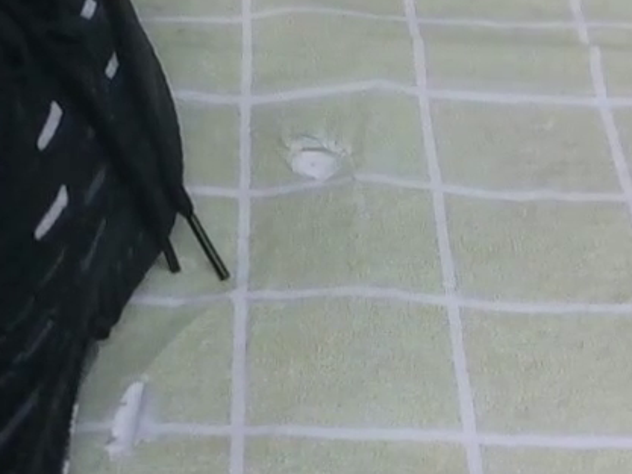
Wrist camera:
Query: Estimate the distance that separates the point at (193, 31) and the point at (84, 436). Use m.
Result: 0.166 m
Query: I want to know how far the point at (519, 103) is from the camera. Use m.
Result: 0.404 m
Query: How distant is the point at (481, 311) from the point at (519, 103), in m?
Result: 0.088 m
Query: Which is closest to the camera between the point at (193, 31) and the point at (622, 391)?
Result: The point at (622, 391)
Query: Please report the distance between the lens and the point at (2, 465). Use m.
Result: 0.233 m
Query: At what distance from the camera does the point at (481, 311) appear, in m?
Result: 0.339 m
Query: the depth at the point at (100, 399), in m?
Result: 0.312 m
